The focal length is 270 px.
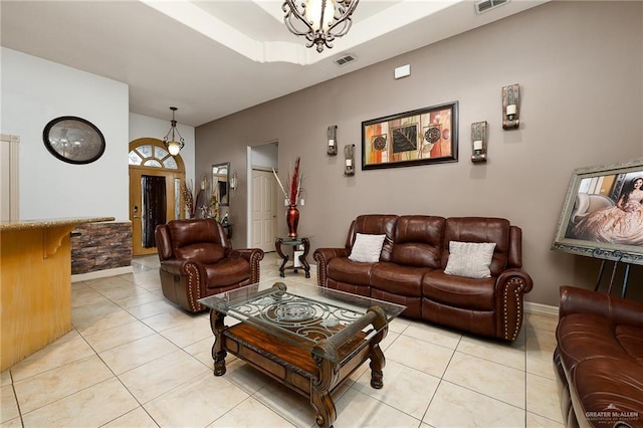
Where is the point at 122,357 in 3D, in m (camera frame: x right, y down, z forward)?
(-1.54, 1.10, 2.10)

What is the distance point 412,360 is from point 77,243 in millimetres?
4963

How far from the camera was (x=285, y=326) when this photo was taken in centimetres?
165

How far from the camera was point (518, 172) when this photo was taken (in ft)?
9.70

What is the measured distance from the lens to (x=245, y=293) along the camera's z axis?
7.25ft

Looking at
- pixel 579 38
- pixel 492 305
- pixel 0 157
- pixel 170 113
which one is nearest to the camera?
pixel 492 305

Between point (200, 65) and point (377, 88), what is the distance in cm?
260

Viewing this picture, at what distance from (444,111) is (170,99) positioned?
489 centimetres

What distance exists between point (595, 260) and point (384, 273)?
2024 mm

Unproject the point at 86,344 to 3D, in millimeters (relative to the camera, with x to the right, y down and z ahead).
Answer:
(-1969, 1092, 2285)

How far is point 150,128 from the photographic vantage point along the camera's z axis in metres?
6.19

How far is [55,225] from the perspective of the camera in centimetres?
195

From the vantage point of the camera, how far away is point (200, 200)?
22.5ft

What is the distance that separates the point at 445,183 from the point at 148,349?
3.51 metres

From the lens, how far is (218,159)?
6387 millimetres

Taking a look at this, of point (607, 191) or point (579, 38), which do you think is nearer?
point (607, 191)

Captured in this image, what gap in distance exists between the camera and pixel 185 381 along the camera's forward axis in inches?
71.0

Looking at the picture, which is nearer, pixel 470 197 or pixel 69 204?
pixel 470 197

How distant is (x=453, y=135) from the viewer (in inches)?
130

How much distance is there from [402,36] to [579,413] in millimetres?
3686

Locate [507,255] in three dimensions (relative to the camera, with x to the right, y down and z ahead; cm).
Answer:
(184, 41, 269)

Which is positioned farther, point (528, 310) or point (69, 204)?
point (69, 204)

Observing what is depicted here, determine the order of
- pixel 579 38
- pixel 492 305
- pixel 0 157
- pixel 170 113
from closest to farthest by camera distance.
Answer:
1. pixel 492 305
2. pixel 579 38
3. pixel 0 157
4. pixel 170 113
